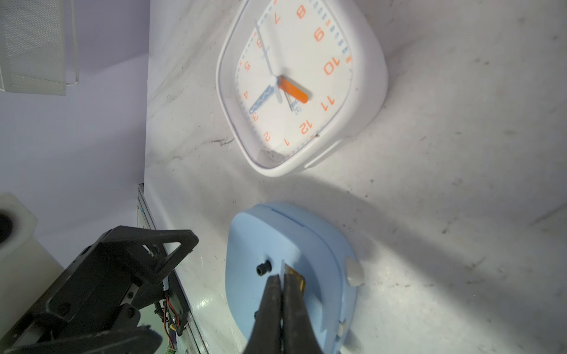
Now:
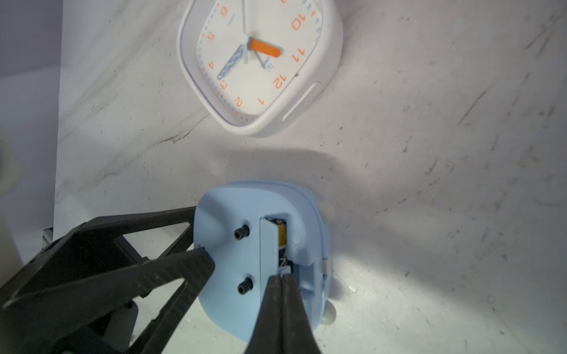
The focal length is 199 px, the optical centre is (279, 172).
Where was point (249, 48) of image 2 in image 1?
[279, 86]
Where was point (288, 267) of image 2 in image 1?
hidden
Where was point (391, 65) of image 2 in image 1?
[448, 122]
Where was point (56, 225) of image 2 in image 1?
[145, 184]
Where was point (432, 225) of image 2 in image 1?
[461, 327]
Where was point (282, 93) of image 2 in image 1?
[301, 149]
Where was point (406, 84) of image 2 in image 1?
[464, 152]
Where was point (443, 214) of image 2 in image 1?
[478, 321]
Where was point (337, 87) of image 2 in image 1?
[375, 133]
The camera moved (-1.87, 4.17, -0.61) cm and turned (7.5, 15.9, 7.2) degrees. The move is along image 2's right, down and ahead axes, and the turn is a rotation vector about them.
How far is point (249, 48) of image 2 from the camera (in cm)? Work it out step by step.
In image 1: (279, 86)
Lens distortion: small, but non-square pixels can throw off triangulation
Depth ≈ 12.0 cm
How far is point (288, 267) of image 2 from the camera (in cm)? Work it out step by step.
In image 1: hidden, so can't triangulate
Depth ≈ 10.5 cm
